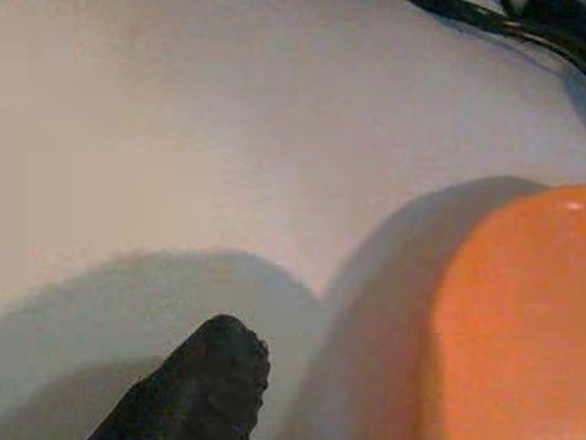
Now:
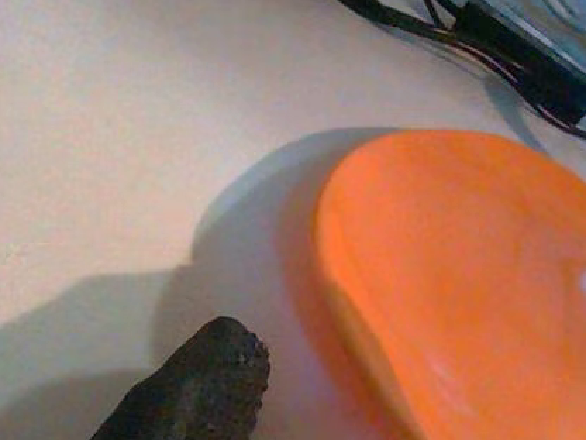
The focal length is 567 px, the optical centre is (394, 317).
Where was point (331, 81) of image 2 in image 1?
[396, 116]
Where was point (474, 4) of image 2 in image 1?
out of view
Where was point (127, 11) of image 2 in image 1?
[155, 62]
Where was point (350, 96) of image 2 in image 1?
[418, 135]
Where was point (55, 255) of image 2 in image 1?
out of view
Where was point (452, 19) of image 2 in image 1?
out of view
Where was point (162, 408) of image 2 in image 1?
on the gripper
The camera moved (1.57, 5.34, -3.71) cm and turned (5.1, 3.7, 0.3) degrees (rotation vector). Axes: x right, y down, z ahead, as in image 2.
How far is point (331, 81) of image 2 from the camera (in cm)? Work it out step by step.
In image 1: (396, 116)
Lens distortion: small
Without the rotation = (396, 116) rotated by (-5.1, -3.7, -0.3) degrees = (359, 171)
Disparity in y = 171 − 81 = 90 px
Pixels from centre = 171 − 317 = -146 px
Depth = (focal length × move down − pixels from centre × move ahead) / disparity = (567 × 5.34 − (-146) × (-3.71)) / 90 = (3027.78 − 541.66) / 90 = 2486.12 / 90 = 27.6 cm
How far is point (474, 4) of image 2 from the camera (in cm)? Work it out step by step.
In image 1: out of view, so can't triangulate
Estimated depth ≈ 44.7 cm
